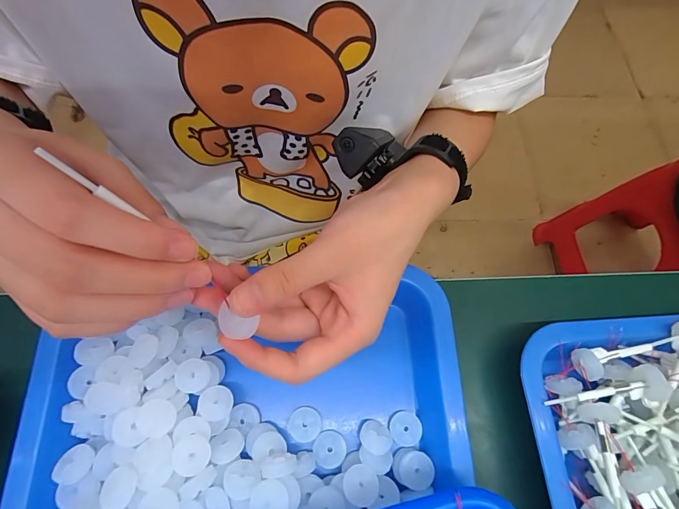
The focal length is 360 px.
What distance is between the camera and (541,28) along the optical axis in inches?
11.37

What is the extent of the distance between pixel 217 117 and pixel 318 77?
3.75 inches

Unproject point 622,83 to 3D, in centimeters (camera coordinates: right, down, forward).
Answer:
(110.5, -66.8, 140.7)

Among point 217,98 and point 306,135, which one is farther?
point 306,135

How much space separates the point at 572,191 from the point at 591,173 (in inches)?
4.02

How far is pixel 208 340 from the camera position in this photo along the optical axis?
9.54 inches

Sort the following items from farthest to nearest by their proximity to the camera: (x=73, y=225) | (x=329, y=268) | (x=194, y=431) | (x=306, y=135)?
(x=306, y=135), (x=194, y=431), (x=329, y=268), (x=73, y=225)

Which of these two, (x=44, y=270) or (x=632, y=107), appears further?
(x=632, y=107)

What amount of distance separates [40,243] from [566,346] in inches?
11.51

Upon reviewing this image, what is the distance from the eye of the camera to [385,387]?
0.255 meters

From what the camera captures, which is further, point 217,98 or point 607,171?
point 607,171

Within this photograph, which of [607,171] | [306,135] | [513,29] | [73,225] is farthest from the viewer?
[607,171]

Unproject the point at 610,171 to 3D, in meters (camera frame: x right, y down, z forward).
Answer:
(0.917, -0.281, 1.222)

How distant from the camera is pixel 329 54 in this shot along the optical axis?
0.851 feet

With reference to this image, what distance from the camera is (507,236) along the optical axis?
47.38 inches

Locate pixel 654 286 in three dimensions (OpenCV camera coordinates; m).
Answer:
(0.261, 0.026, 0.298)

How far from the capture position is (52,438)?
21.1 centimetres

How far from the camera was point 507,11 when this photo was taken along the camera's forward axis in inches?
10.03

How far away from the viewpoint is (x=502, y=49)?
27.6 cm

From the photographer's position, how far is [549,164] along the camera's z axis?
1292mm

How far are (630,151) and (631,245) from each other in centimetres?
36.2

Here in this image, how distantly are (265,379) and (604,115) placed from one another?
1.618m

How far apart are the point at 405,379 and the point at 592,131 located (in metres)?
1.445
